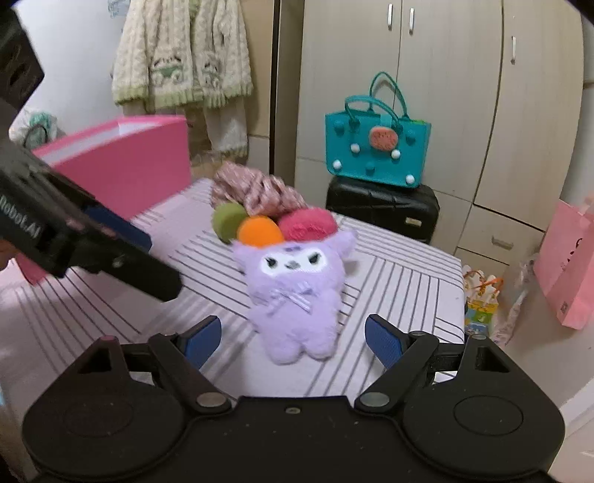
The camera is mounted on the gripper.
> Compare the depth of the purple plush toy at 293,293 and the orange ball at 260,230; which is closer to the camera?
The closer one is the purple plush toy.
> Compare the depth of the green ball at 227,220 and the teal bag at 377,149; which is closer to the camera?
The closer one is the green ball.
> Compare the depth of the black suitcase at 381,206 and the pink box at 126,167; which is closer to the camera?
The closer one is the pink box.
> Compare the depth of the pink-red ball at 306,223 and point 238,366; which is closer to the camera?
The closer one is point 238,366.
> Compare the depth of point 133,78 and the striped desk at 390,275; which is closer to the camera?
The closer one is the striped desk at 390,275.
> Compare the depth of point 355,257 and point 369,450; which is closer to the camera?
The closer one is point 369,450.
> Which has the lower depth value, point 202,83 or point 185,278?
It looks like point 185,278 is nearer.
